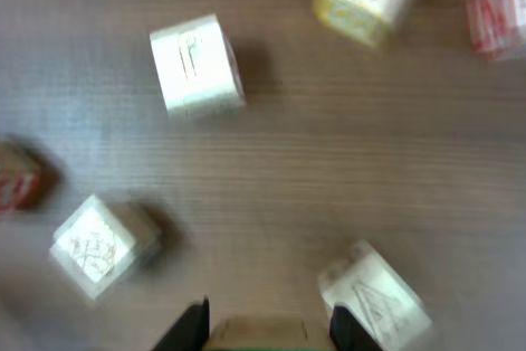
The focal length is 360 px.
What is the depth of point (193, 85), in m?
0.153
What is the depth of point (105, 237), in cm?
15.9
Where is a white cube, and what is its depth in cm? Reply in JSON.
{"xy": [195, 60], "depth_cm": 15.2}
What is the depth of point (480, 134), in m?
0.172
